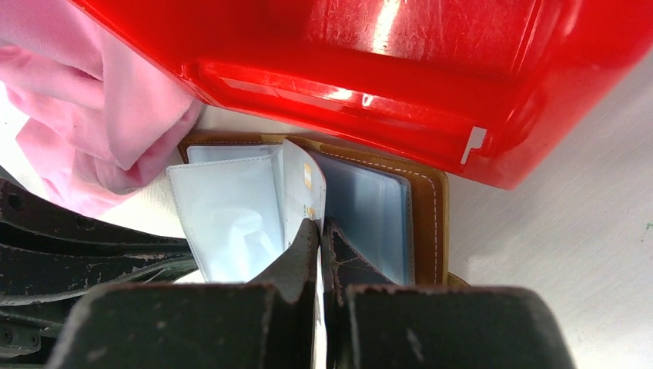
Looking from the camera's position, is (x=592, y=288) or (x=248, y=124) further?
(x=248, y=124)

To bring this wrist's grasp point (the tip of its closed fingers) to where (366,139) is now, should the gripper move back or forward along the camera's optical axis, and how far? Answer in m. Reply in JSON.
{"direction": "back", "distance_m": 0.045}

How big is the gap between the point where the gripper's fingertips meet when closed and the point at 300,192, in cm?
1.7

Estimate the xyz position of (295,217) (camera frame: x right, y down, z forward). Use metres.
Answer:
(-0.015, 0.016, 0.164)

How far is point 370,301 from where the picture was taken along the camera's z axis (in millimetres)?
33

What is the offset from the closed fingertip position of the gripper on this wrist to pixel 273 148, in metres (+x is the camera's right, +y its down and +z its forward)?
(-0.024, -0.035, 0.018)

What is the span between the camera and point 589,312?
0.126m

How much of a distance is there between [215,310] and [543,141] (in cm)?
6.7

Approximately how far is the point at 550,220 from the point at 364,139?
0.250 ft

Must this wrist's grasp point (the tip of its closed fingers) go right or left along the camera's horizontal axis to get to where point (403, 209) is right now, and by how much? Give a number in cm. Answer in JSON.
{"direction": "right", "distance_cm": 3.3}

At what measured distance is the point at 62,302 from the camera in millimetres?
151

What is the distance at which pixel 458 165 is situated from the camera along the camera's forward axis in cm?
9.2

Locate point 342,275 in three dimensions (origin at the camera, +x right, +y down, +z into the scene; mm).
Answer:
(4, 22, 82)

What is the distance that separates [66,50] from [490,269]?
0.196 meters

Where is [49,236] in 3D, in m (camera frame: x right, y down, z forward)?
(-0.119, 0.022, 0.142)

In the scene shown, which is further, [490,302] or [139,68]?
[139,68]

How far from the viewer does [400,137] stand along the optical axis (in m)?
0.098

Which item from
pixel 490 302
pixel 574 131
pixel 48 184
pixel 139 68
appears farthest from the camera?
pixel 48 184

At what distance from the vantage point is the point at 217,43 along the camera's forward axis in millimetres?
120

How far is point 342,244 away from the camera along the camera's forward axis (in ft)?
0.348

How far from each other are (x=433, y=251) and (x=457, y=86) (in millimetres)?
75

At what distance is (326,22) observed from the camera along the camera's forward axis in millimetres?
129

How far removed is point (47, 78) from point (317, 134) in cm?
13.2

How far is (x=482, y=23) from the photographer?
0.345 ft

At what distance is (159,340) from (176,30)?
10.6 cm

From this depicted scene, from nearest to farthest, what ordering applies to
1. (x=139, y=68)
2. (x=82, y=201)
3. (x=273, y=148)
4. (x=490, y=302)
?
1. (x=490, y=302)
2. (x=139, y=68)
3. (x=273, y=148)
4. (x=82, y=201)

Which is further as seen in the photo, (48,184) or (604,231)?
(48,184)
